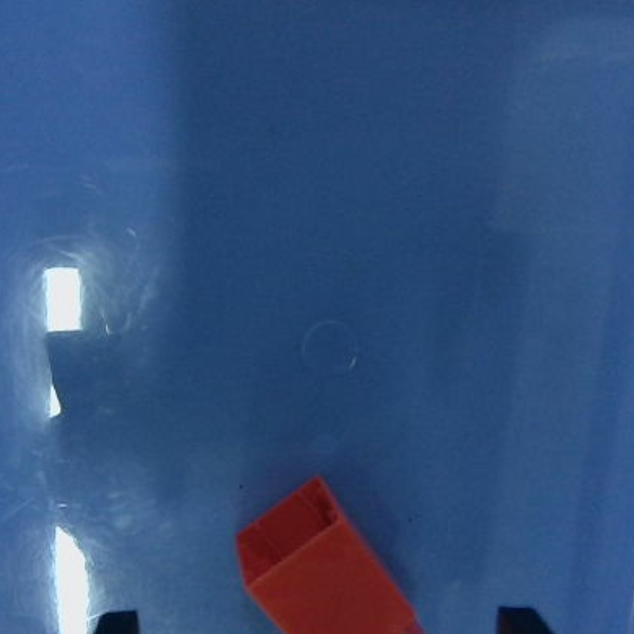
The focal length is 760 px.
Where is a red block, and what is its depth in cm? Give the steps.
Position in the image: (325, 589)
Opposite edges: (284, 633), (382, 563)
Apparent size = sqrt((382 - 284)^2 + (633 - 563)^2) = 120 px
True size: about 3.2 cm
Depth = focal length * true size / apparent size = 760 * 3.2 / 120 = 20.3 cm
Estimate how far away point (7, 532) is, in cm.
21.3
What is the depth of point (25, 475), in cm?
21.0
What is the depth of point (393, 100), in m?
0.20
